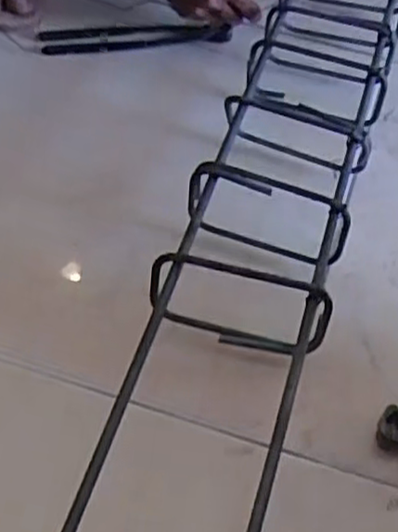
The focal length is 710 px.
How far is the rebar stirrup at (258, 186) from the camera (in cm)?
61.4
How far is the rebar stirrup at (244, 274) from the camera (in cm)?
54.4
